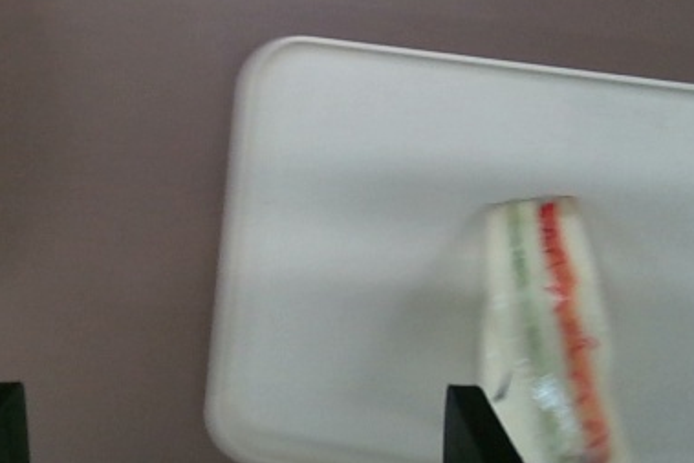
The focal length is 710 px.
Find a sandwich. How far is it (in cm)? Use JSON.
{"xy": [550, 330], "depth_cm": 37.0}
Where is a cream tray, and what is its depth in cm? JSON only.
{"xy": [363, 193], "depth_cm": 41.3}
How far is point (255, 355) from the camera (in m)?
0.441
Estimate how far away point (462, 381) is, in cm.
42.3
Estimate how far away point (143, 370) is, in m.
0.456
